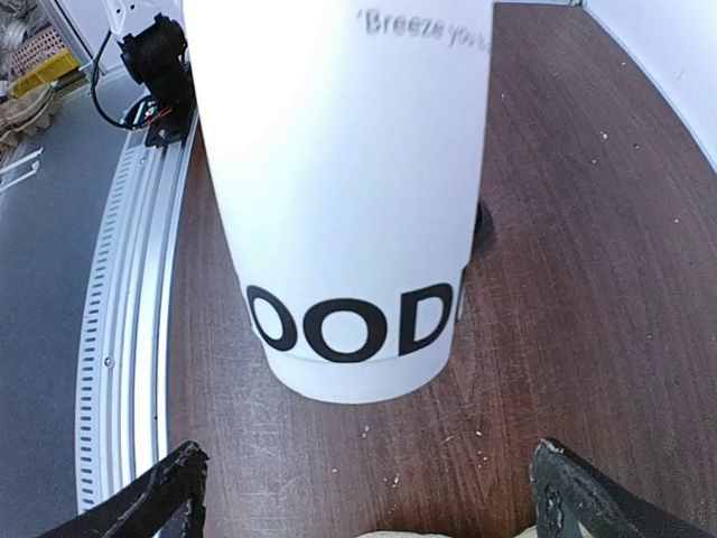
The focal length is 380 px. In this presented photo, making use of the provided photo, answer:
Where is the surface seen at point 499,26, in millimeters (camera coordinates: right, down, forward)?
(221, -393, 512)

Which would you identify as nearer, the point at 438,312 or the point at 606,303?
the point at 438,312

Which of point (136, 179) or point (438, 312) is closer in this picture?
point (438, 312)

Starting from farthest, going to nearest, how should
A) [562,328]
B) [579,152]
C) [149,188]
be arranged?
1. [149,188]
2. [579,152]
3. [562,328]

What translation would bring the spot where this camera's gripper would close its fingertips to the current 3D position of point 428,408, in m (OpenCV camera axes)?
(0.050, 0.060, 0.198)

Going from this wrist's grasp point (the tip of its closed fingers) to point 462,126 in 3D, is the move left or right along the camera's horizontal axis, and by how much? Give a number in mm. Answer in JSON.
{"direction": "right", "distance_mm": 19}

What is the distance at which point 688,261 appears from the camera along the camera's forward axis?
31.2cm

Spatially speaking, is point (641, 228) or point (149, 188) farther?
point (149, 188)

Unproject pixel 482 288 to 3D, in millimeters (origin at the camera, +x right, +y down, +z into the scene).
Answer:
(105, 20, 329)

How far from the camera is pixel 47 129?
1.800ft

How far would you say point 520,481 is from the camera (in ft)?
0.834

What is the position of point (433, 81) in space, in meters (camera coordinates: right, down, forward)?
(0.013, -0.035, 0.066)

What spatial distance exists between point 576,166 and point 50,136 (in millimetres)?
876

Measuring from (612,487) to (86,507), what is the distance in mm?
443

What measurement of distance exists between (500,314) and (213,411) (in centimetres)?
26.8

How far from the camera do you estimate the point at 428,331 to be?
0.095 metres

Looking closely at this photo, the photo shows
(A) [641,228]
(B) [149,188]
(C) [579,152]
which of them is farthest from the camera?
(B) [149,188]

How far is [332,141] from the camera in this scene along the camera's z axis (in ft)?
0.222

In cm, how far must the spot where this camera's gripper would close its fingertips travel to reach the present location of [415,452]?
21.0

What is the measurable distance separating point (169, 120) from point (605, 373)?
0.606 m

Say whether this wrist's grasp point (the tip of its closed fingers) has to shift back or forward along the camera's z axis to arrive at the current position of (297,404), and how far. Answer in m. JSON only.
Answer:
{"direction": "forward", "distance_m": 0.210}

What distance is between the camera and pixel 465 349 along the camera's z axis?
30.8 centimetres

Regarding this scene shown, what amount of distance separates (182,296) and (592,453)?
411mm

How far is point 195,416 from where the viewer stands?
30.3 cm

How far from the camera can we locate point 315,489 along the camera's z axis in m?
0.270

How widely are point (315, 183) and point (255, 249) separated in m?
0.024

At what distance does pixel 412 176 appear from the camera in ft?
0.241
